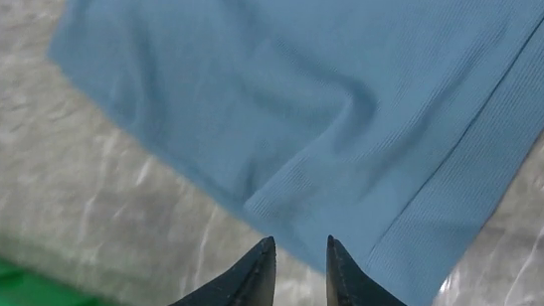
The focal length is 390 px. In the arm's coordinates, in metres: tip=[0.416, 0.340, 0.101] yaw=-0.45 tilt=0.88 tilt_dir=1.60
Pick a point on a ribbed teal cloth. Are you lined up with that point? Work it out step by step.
Ribbed teal cloth: pixel (361, 103)
Going straight down, the gripper lands at: (378, 217)
Error right in the picture: about -0.010 m
Error up in the picture: about 0.063 m
Picture right, in the arm's axes = (cos(yaw), sin(yaw)) = (cos(-0.45), sin(-0.45)) = (0.900, -0.435)
Picture up, in the arm's axes = (-sin(yaw), cos(yaw)) = (0.435, 0.900)
Move = error right * picture right + error up * picture up = -0.010 * (0.900, -0.435) + 0.063 * (0.435, 0.900) = (0.018, 0.061) m
Goal = tip + move = (0.416, 0.340) + (0.018, 0.061) = (0.434, 0.401) m
Distance to move = sqrt(0.018^2 + 0.061^2) = 0.064 m
Lined up (within 0.02 m)? 0.064 >= 0.02, so no
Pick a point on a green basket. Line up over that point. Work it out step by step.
Green basket: pixel (17, 289)
Going straight down, the gripper lands at: (378, 217)
Error right in the picture: about -0.346 m
Error up in the picture: about -0.093 m
Picture right, in the arm's axes = (cos(yaw), sin(yaw)) = (cos(-0.45), sin(-0.45)) = (0.900, -0.435)
Picture up, in the arm's axes = (-sin(yaw), cos(yaw)) = (0.435, 0.900)
Move = error right * picture right + error up * picture up = -0.346 * (0.900, -0.435) + (-0.093) * (0.435, 0.900) = (-0.352, 0.067) m
Goal = tip + move = (0.416, 0.340) + (-0.352, 0.067) = (0.064, 0.407) m
Distance to move = sqrt((-0.352)^2 + 0.067^2) = 0.358 m
Already lined up (within 0.02 m)? 0.358 >= 0.02, so no
